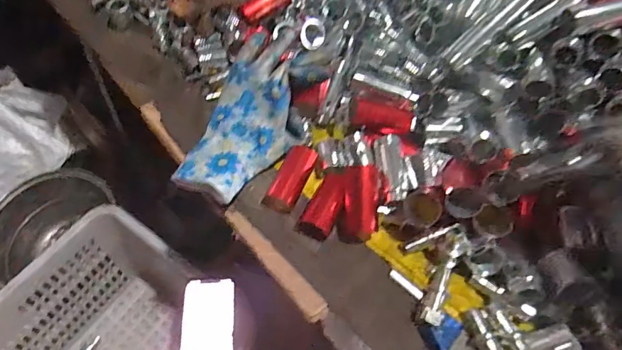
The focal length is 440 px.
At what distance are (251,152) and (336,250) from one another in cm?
12.7

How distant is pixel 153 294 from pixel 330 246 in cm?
65.4

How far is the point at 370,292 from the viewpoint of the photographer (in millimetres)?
395

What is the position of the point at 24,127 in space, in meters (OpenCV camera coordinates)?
(-0.627, -0.104, 0.908)

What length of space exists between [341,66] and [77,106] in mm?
743

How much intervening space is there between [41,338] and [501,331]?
780 millimetres

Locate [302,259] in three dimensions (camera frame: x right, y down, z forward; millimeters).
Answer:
(-9, 77, 405)

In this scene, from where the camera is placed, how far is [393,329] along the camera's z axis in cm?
38.0

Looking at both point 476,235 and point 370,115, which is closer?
point 476,235

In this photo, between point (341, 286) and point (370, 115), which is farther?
point (370, 115)

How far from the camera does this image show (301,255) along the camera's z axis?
0.407 metres

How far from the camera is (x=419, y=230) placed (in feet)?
1.351

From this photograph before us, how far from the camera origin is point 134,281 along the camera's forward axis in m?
0.941

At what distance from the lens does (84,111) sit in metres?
0.972

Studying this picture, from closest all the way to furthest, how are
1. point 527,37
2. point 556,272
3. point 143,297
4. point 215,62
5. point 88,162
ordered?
point 556,272
point 527,37
point 215,62
point 143,297
point 88,162

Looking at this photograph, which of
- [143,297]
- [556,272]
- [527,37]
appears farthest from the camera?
[143,297]

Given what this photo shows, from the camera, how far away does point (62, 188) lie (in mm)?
982

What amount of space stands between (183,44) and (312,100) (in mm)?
192

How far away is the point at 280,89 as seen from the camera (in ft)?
1.422

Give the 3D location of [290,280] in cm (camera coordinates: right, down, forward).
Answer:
(-1.9, 9.3, 39.4)

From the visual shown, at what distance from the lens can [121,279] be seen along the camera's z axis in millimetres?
911

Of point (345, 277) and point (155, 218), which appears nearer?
point (345, 277)

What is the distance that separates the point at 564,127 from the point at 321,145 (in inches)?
8.74
